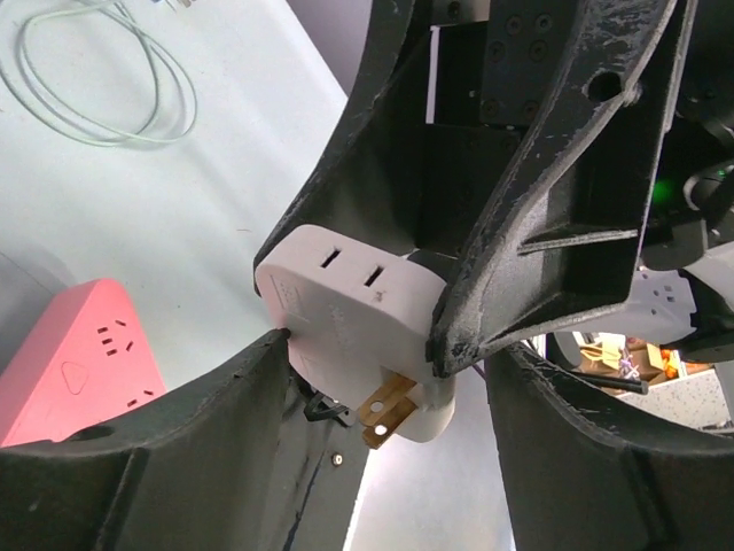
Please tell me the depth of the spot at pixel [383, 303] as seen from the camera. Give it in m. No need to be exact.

0.11 metres

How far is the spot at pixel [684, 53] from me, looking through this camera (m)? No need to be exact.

0.13 metres

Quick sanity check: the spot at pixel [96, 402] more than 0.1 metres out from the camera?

yes

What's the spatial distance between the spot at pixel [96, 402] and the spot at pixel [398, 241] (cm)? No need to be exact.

17 centimetres

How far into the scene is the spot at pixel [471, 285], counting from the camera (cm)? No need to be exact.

11 centimetres

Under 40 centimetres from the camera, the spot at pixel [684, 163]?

yes

